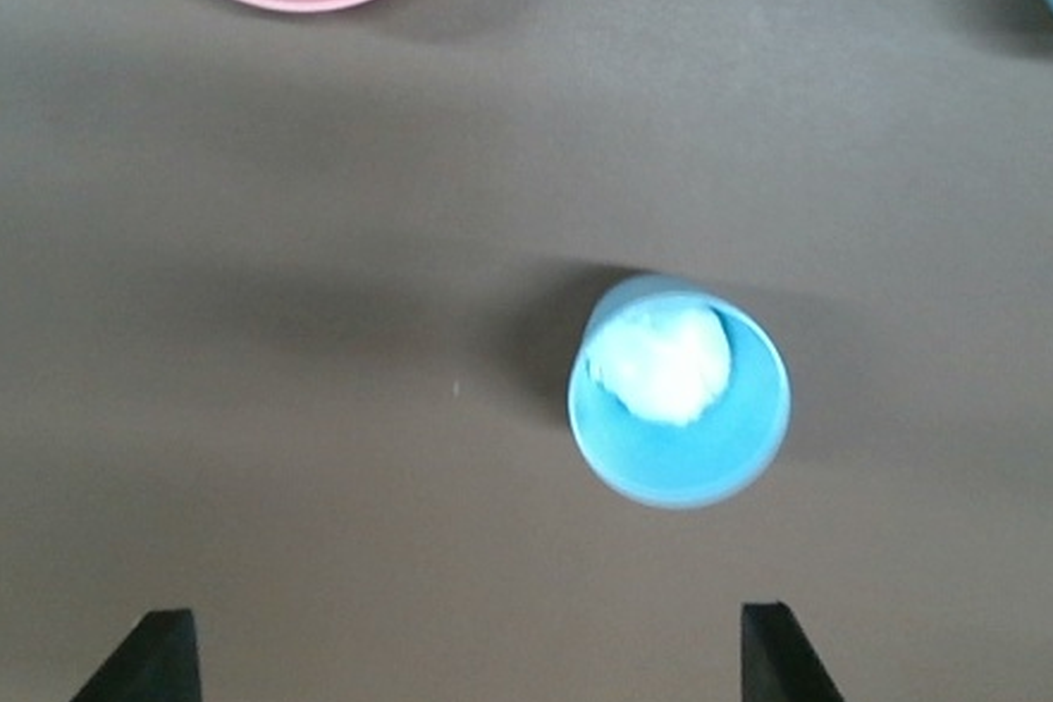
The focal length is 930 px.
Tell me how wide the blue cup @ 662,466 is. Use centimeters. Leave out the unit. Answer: 8.4
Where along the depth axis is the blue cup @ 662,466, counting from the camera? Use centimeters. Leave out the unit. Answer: 35.6
